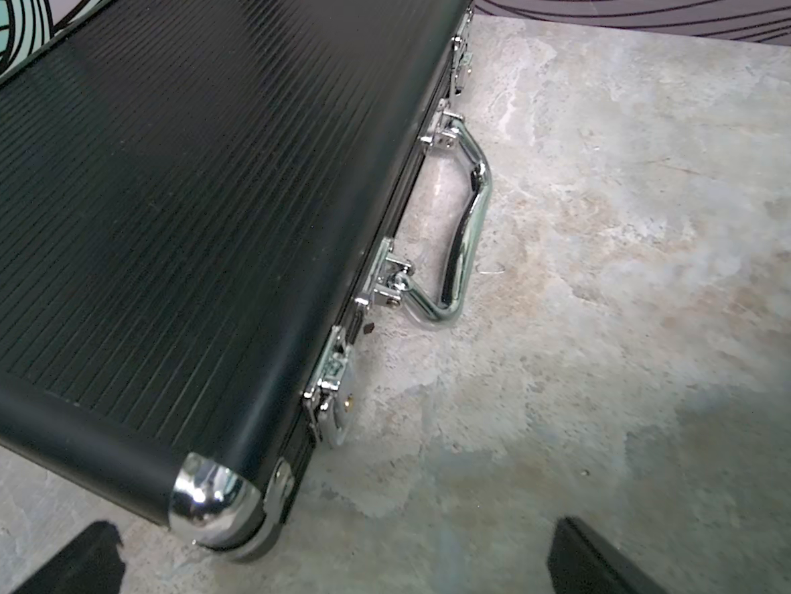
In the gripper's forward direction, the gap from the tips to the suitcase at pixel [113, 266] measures 6.6 cm.
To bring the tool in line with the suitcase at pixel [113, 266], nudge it left.
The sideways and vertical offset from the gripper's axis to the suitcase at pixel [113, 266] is 7.1 cm left and 2.5 cm up.
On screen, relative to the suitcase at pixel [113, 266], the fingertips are lower.
